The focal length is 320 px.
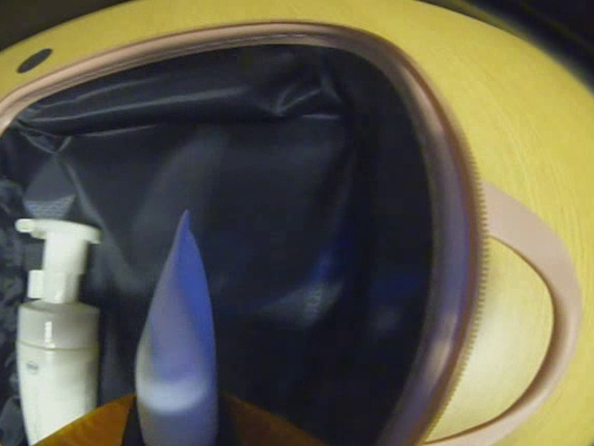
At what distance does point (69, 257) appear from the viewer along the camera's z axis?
0.458 feet

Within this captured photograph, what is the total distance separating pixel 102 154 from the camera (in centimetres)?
17.4

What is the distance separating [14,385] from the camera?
12.0cm

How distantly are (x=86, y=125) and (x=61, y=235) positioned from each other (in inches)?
3.51

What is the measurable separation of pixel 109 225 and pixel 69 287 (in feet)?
0.167

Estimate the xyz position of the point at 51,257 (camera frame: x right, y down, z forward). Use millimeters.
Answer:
(-133, 16, 134)

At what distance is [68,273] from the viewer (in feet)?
0.452

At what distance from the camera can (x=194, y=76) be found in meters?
0.157

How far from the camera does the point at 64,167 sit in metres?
0.168

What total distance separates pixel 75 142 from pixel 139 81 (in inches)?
2.84

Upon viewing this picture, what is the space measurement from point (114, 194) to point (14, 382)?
0.559 feet

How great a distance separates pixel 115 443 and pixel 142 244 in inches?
5.01

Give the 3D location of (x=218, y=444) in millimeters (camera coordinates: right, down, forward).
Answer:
(-21, 90, 85)

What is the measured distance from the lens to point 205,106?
16.5 cm

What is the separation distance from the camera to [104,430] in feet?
0.231

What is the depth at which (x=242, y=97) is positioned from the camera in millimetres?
164

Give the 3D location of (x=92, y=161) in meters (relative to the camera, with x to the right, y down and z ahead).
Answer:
(-0.126, -0.054, 0.172)

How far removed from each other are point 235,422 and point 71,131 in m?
0.220
